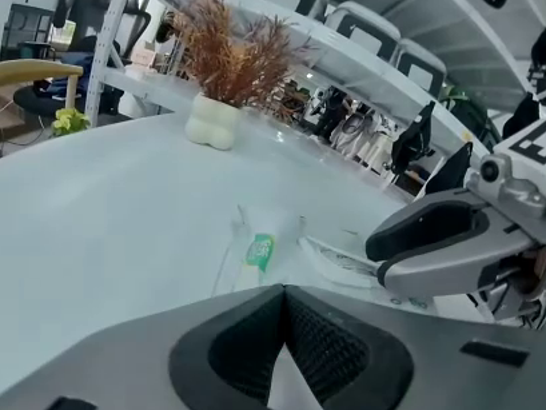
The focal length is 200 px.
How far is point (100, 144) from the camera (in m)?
0.194
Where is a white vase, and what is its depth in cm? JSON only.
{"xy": [211, 124], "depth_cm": 32.0}
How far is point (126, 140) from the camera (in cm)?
22.8
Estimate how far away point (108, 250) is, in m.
0.107
